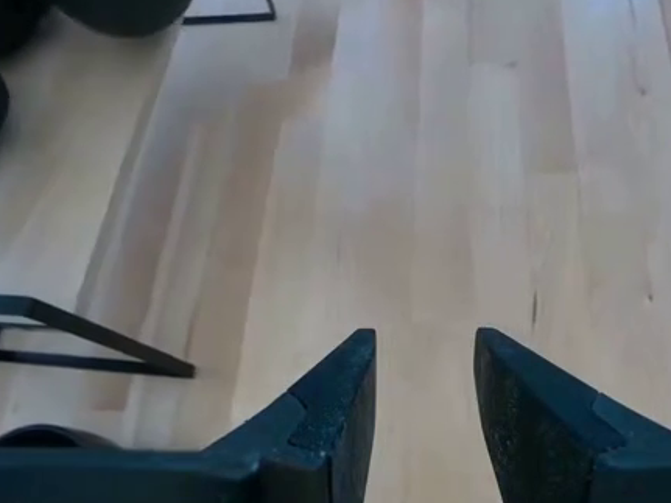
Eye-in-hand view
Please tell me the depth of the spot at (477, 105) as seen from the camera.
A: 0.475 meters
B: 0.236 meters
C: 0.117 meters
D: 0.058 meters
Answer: A
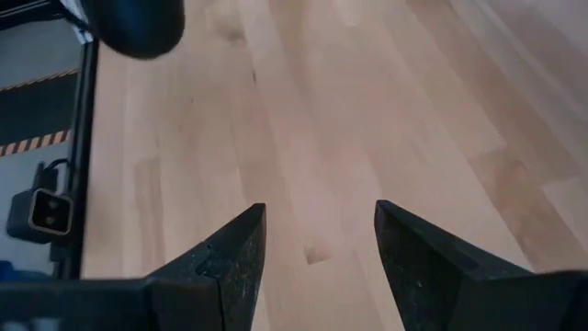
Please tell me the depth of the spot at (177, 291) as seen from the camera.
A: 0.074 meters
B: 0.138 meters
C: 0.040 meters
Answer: C
